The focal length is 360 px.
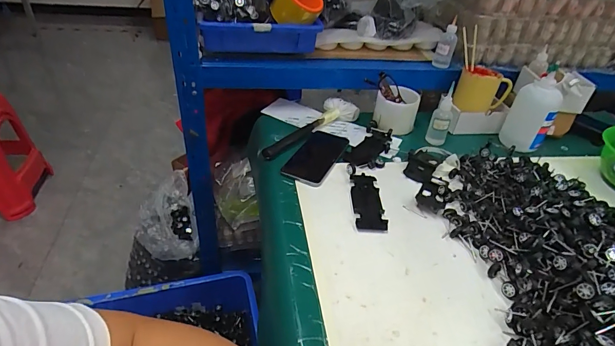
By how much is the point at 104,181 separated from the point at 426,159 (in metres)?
1.624

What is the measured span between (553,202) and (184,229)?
42.39 inches

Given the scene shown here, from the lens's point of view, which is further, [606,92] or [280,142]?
[606,92]

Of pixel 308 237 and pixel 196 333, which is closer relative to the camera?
pixel 196 333

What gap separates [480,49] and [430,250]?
0.541 meters

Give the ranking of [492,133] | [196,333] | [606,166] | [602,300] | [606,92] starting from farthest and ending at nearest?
[606,92], [492,133], [606,166], [602,300], [196,333]

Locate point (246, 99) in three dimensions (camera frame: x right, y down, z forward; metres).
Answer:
(-0.162, -0.194, 0.959)

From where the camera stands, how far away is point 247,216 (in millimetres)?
984

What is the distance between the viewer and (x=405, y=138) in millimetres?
763

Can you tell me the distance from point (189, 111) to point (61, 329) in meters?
0.574

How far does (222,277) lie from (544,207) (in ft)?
2.531

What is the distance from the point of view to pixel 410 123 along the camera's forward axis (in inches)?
30.04

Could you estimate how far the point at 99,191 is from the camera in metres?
1.743

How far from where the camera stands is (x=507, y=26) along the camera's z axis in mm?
793

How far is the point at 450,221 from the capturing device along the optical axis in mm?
558

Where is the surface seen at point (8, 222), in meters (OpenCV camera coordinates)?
(-1.249, 0.207, 1.526)

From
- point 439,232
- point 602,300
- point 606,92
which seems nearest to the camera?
point 602,300

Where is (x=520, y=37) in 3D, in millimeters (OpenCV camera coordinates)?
(484, -307, 822)

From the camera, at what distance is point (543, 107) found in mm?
706

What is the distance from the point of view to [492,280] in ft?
1.573

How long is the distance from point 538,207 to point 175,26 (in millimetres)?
674

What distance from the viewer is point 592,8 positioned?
80.5 cm

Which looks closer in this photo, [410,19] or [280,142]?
[280,142]
